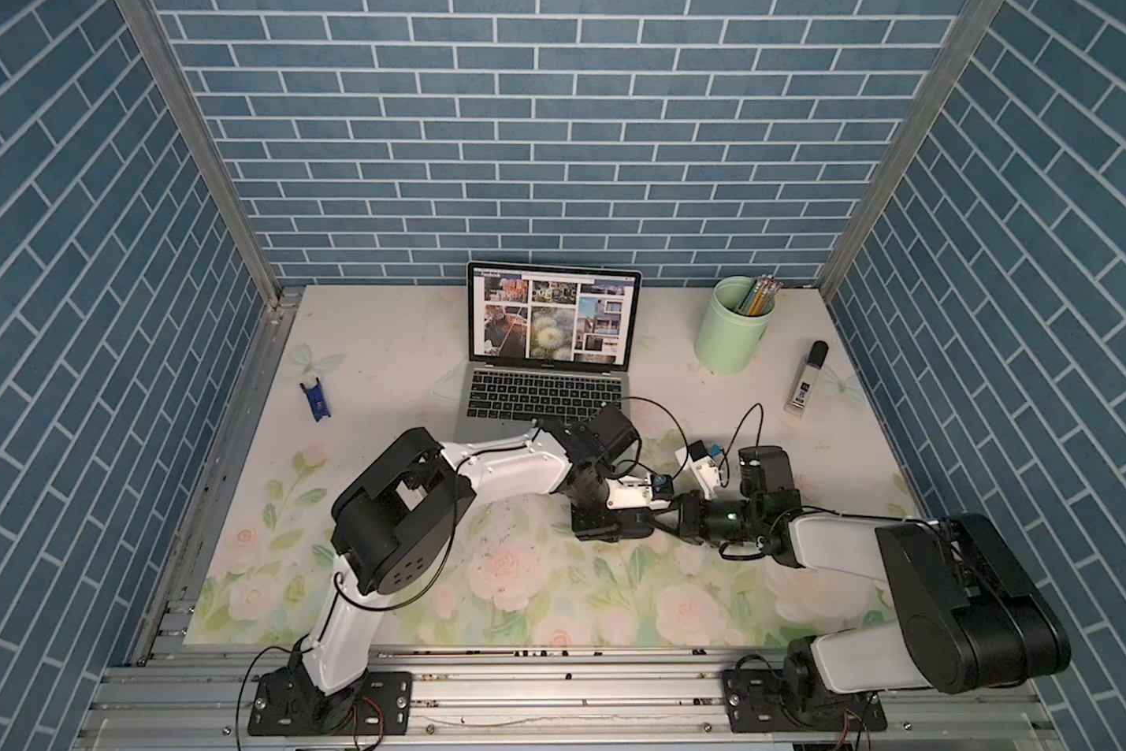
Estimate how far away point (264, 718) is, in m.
0.738
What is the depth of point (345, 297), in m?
1.230
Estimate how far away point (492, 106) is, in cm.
95.0
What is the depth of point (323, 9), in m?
0.839
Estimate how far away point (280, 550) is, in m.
0.880
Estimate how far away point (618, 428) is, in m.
0.753
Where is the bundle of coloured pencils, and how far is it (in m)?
(759, 299), 1.006 m
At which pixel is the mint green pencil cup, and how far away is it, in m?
(728, 342), 1.059 m
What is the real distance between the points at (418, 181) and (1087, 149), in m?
0.942
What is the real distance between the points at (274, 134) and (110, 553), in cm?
68.5
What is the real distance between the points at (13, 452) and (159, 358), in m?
0.273
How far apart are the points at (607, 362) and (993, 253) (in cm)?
59.7
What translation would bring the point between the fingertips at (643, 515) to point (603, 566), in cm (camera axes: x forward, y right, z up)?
-1.8, -6.4, -7.1
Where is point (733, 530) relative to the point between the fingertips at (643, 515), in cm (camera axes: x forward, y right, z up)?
-9.5, 10.3, 0.8
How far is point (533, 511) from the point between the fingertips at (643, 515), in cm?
17.0
